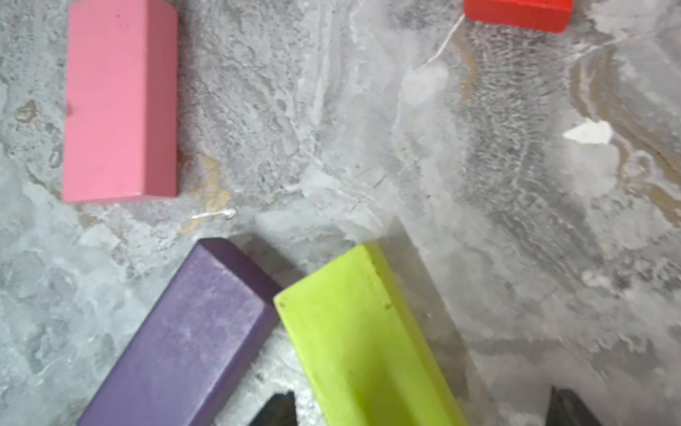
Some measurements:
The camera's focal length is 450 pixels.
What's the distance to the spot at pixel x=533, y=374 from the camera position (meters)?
0.121 m.
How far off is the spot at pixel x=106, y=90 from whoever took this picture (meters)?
0.150 m.
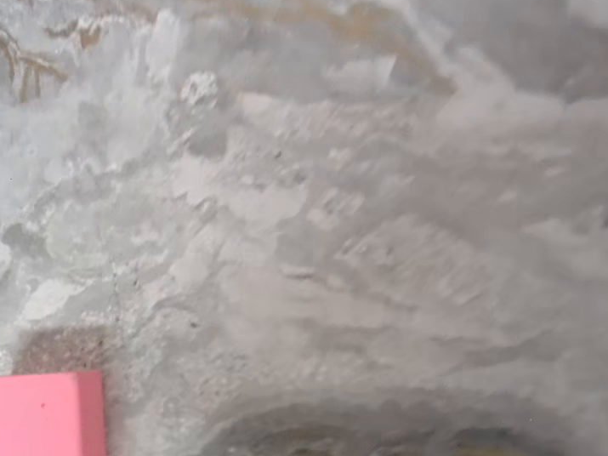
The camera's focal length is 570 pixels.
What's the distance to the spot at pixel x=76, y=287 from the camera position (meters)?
0.145 m.
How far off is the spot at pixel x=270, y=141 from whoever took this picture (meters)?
0.146 m.
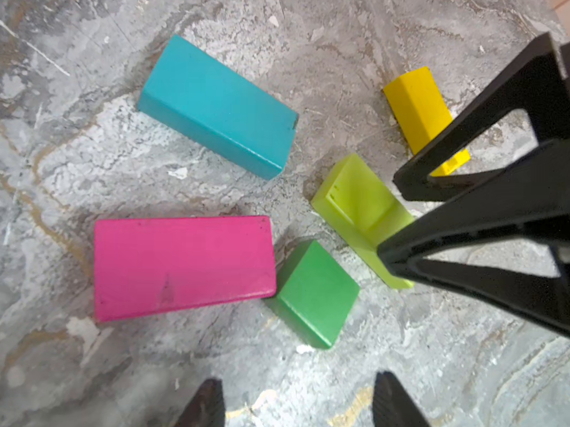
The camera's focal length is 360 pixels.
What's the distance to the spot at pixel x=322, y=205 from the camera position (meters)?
0.158 m.
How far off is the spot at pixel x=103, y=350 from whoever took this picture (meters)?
0.120 m.
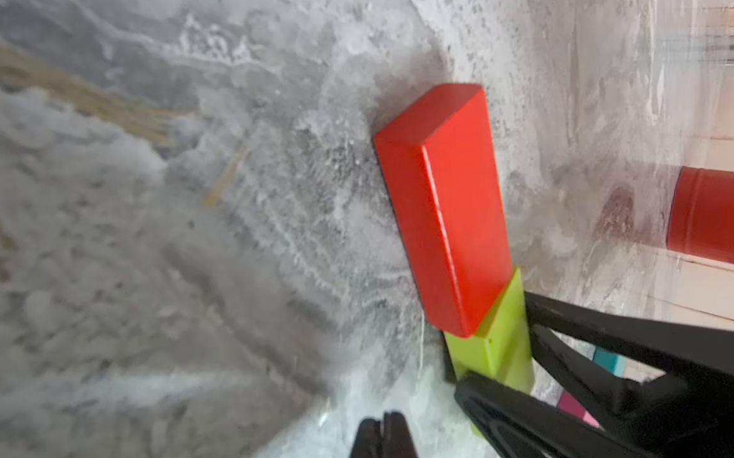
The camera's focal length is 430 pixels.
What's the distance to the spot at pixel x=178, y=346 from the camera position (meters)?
0.076 m.
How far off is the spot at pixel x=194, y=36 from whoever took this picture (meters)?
0.065 m.
